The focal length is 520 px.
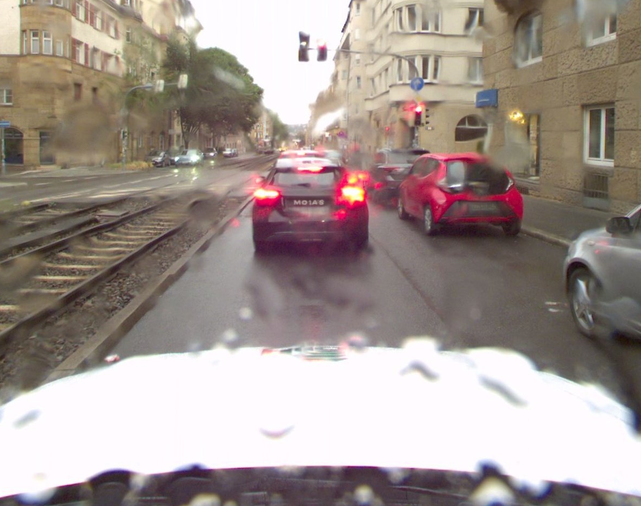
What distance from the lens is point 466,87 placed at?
33.2 metres

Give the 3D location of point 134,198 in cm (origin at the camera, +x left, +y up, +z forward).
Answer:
(582, 169, 1604)

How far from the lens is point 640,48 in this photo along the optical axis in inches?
398

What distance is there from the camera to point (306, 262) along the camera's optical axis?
25.2 ft

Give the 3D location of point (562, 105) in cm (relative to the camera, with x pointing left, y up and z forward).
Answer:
(-624, 379, 1336)

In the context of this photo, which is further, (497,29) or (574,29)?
(497,29)

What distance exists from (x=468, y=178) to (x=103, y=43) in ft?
131

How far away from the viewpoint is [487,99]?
17.8m

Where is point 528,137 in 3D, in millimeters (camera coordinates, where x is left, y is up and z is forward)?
(-6798, 3760, 17112)

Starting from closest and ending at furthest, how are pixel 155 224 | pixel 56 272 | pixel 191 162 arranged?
pixel 56 272, pixel 155 224, pixel 191 162

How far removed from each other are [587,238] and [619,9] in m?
8.88

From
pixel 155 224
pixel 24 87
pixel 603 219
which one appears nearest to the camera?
pixel 603 219

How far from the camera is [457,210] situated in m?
9.14

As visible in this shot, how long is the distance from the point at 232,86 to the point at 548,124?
166 feet

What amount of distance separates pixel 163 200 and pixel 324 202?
972 cm

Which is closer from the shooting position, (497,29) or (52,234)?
(52,234)

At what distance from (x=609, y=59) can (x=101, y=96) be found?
1526 inches

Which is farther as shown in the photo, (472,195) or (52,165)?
(52,165)

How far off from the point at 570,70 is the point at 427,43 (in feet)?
69.5

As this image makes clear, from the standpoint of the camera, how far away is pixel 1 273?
22.2 ft

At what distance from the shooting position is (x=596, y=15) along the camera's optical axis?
39.5ft

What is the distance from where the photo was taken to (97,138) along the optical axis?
4091cm

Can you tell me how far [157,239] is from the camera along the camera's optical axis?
8.78 m
